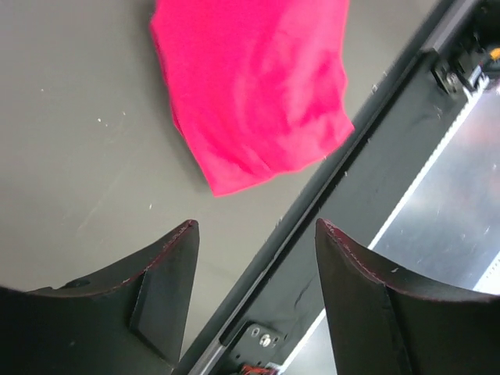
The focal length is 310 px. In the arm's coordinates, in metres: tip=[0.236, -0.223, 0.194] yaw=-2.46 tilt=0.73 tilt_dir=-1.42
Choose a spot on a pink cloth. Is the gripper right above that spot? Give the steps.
Pink cloth: at (254, 74)
Going straight down, the gripper lands at: (186, 166)
Error right in the picture ≈ 0.046 m
Error up in the picture ≈ 0.082 m
Picture right, in the arm's axes = (cos(yaw), sin(yaw)) = (cos(-2.46), sin(-2.46)) = (-0.777, -0.630)
Picture up, in the arm's axes = (-sin(yaw), cos(yaw)) = (0.630, -0.777)
Move = error right × picture right + error up × picture up = 0.046 × (-0.777, -0.630) + 0.082 × (0.630, -0.777) = (0.016, -0.093) m
New position = tip + move = (0.236, -0.223) + (0.016, -0.093) = (0.252, -0.316) m
Length of the move = √(0.016² + (-0.093)²) = 0.094 m
Lined up (within 0.02 m)? 0.094 ≥ 0.02, so no
